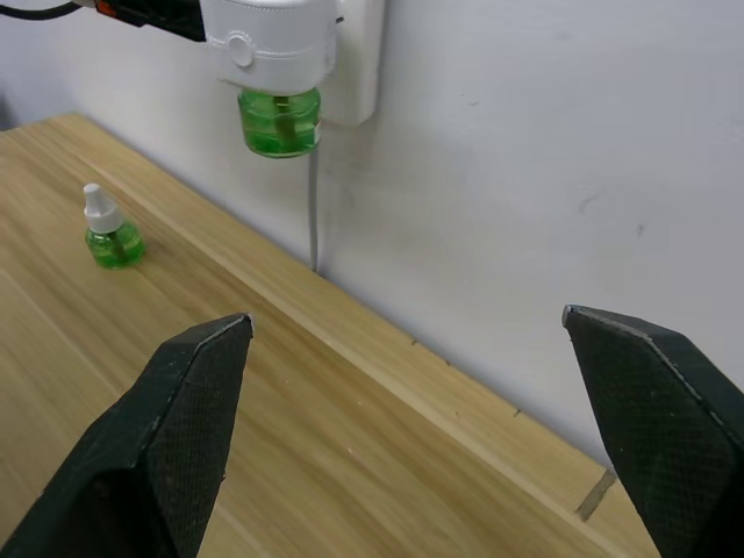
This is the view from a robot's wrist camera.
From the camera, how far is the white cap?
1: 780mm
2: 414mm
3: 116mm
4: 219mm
2
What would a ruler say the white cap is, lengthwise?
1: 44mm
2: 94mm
1
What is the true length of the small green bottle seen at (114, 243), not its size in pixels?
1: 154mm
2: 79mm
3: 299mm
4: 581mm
2
